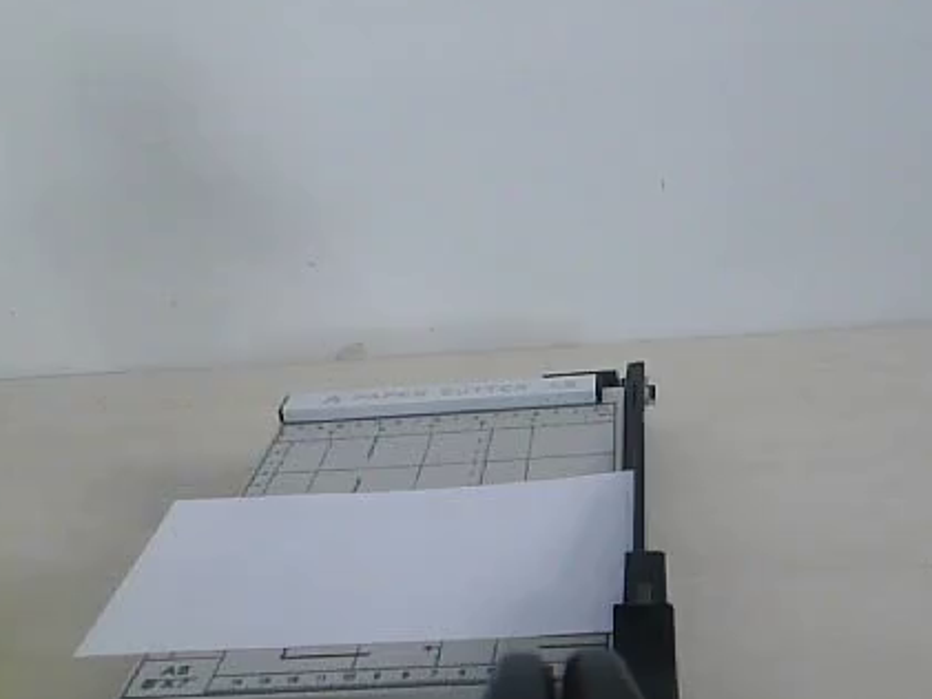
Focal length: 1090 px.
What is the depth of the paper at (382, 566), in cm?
44.2
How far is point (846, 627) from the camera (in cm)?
43.1
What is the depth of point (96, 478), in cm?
61.1
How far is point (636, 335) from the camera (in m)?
0.688
